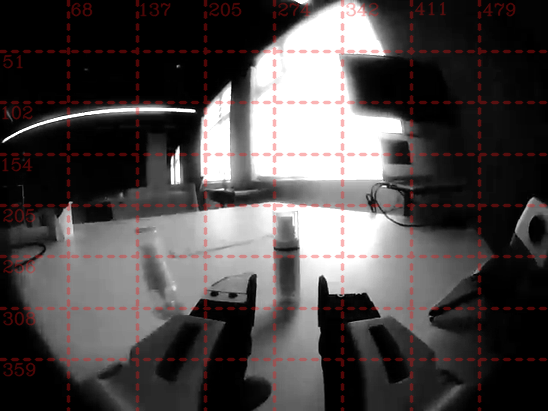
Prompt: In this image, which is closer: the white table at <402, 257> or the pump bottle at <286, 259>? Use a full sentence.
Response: Between the white table at <402, 257> and the pump bottle at <286, 259>, the lens is nearest to the pump bottle.

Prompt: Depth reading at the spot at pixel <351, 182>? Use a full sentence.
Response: From where the picture was taken, the spot at pixel <351, 182> is about 1251 mm away.

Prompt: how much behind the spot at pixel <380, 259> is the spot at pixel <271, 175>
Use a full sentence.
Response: Along the optical axis, the spot at pixel <271, 175> is offset behind the spot at pixel <380, 259> by 1715 mm.

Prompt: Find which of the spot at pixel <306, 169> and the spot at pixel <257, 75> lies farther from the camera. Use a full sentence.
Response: Seen from the camera, of the spot at pixel <306, 169> and the spot at pixel <257, 75> the further one is the spot at pixel <257, 75>.

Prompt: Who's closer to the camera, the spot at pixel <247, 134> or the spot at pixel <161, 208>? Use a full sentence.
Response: The spot at pixel <247, 134> and the spot at pixel <161, 208> differ in depth, and the closer of them is the spot at pixel <161, 208>.

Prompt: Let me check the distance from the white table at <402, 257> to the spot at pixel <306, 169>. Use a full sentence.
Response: The straight-line distance between the white table at <402, 257> and the spot at pixel <306, 169> is 1379 mm.

